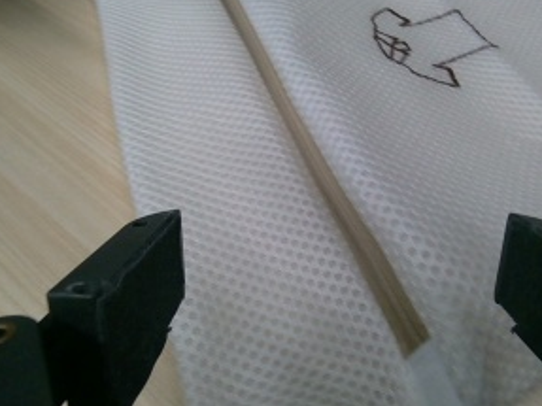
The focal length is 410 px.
- What distance is there between the point at (21,119) and the point at (244,125)? Answer in millimetres. Return JSON.
- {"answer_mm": 108}
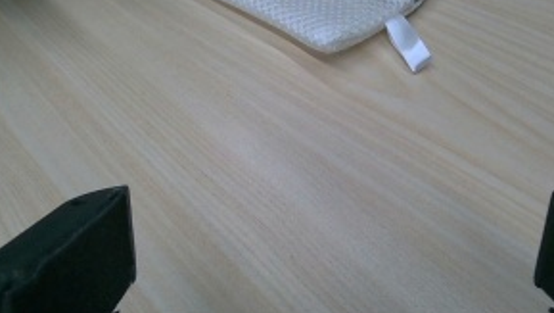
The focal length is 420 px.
- What distance is there between the point at (18,29) and the point at (92,62)? Answer in millimetres. Return JSON.
- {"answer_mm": 54}
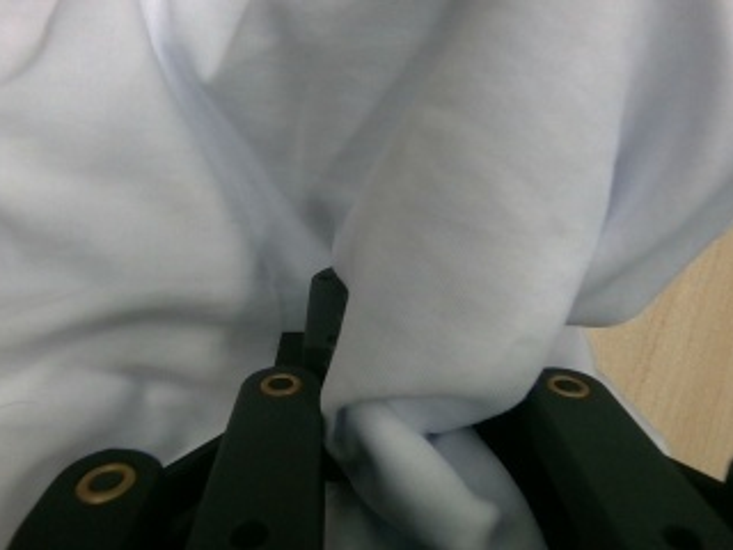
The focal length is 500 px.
- What distance is there between the point at (303,376) and the point at (21,170)? Answer in millimetres. Return JSON.
- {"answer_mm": 108}
